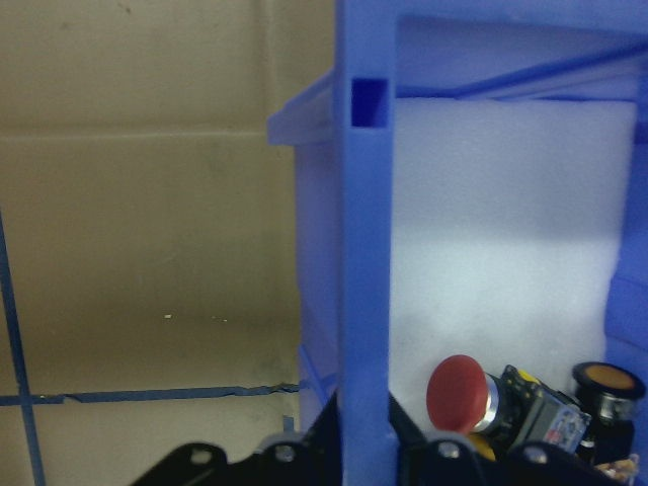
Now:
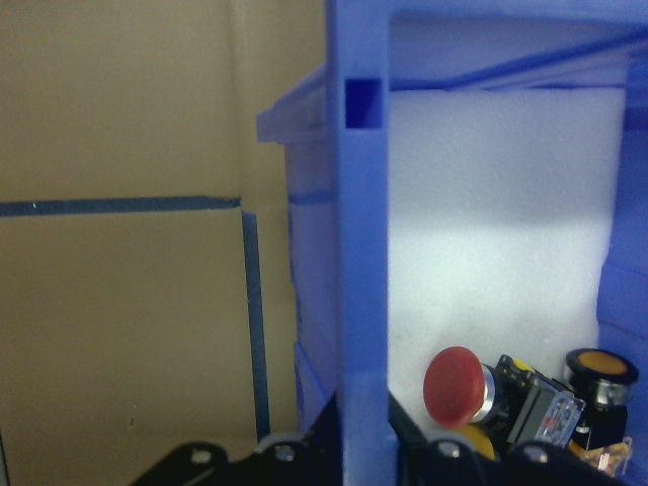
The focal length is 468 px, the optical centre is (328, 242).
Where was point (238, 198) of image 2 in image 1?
out of view
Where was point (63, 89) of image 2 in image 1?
out of view
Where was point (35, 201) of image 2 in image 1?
out of view
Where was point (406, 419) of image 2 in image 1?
on the gripper
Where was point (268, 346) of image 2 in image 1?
[11, 259]
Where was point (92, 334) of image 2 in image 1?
out of view
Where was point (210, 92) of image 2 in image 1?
out of view
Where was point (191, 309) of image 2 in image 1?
out of view
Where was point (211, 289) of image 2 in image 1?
out of view
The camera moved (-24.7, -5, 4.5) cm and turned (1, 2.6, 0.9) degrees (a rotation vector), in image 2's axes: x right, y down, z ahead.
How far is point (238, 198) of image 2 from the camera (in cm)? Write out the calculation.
Match in image 1: out of view, so can't triangulate
Depth ≈ 32.5 cm
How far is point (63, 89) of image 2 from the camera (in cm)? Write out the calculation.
Match in image 1: out of view, so can't triangulate
Depth ≈ 30.1 cm
